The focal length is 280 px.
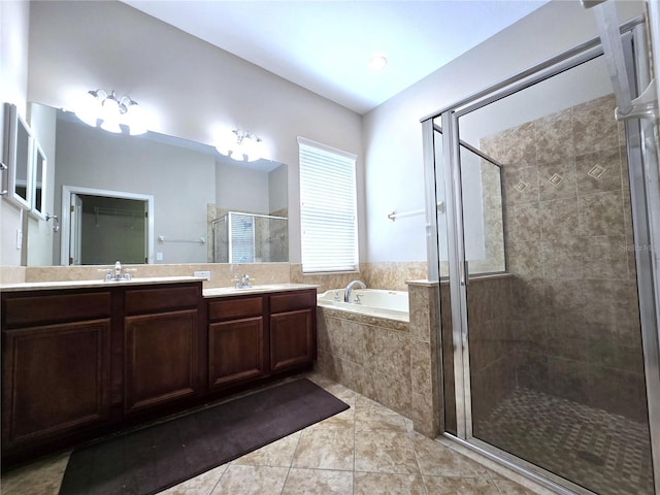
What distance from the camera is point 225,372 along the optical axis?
196 centimetres

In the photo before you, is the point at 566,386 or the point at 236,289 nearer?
the point at 566,386

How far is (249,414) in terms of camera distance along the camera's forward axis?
1799mm

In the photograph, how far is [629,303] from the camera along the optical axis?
3.79ft

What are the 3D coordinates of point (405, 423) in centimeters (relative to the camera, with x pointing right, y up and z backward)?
(46, -107, -167)

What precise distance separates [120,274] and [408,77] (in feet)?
10.9

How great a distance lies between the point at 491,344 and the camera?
1.63 meters

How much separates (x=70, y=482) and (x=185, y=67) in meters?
2.91

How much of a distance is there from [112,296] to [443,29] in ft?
10.7

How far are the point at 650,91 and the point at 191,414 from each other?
8.22 ft

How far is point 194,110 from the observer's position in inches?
97.3

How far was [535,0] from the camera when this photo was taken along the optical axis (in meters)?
2.16

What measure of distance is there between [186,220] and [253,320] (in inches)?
41.6

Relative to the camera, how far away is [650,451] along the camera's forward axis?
1018 mm

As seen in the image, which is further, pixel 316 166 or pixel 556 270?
pixel 316 166

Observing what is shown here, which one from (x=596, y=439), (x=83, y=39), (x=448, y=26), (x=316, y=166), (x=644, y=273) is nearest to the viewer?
(x=644, y=273)

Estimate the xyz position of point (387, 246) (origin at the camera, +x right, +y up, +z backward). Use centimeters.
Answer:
(71, 1, -342)

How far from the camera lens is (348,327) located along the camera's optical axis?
7.14 feet

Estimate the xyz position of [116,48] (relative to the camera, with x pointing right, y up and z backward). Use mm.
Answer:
(-1653, 1534, -2131)

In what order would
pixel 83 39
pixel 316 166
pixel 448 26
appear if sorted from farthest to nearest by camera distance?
1. pixel 316 166
2. pixel 448 26
3. pixel 83 39

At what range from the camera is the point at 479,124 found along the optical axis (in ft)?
5.64

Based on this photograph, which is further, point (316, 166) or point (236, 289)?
point (316, 166)

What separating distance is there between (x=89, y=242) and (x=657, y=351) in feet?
10.0
